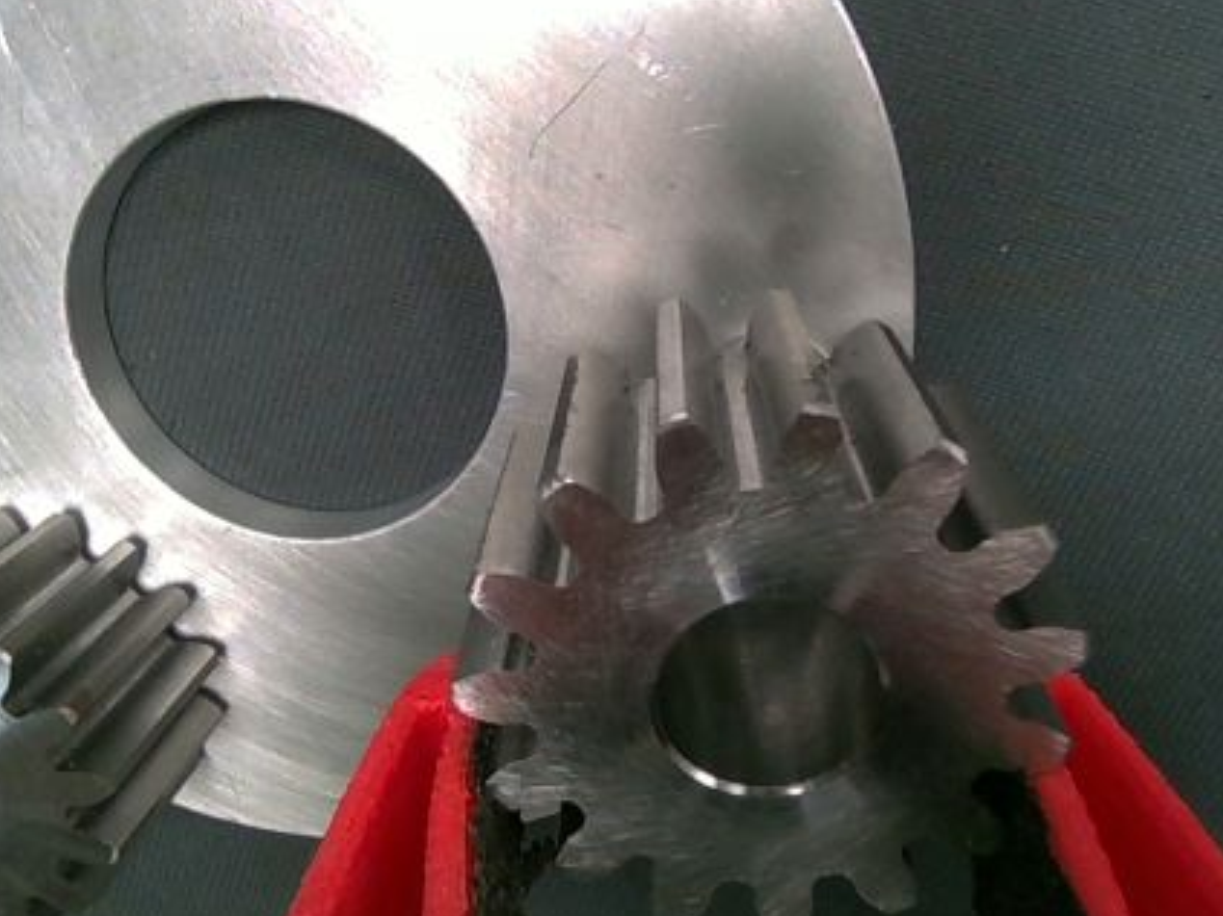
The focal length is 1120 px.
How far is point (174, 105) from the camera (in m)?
0.119
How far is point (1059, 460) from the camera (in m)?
0.129
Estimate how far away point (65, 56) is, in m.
0.118
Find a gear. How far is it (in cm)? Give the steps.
Location: (770, 683)
Opposite edges: (555, 420), (949, 831)
Size in pixels = √((949 − 555)² + (831 − 420)²) = 569 px
Physical size ≈ 3.9 cm
Distance = focal length × physical size ÷ size in pixels = 1120 × 3.9 ÷ 569 = 7.7 cm
